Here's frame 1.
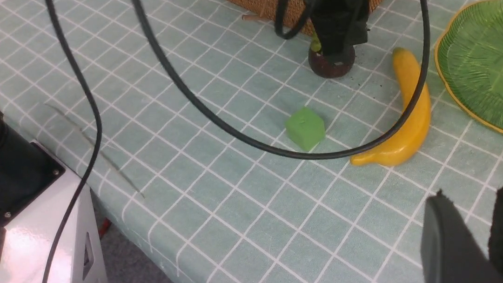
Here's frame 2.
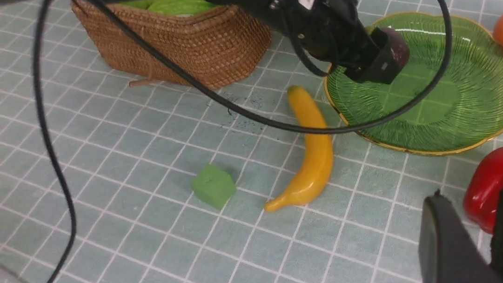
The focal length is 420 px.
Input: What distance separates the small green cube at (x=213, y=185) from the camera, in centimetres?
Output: approx. 49.7 centimeters
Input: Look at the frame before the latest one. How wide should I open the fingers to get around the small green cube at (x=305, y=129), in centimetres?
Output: approx. 4.8 centimeters
